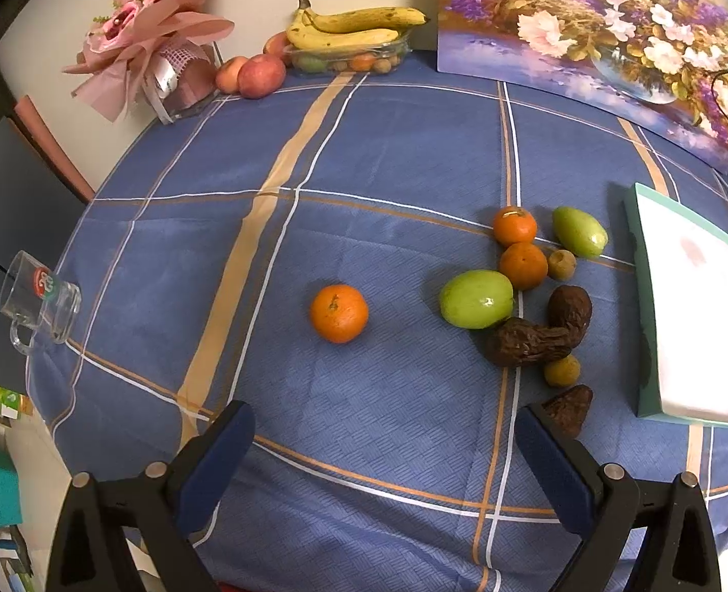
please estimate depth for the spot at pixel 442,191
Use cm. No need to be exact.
26cm

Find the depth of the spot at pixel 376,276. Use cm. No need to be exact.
23cm

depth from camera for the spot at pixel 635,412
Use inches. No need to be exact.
6in

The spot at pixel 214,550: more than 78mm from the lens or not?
yes

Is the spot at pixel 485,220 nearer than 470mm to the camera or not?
yes

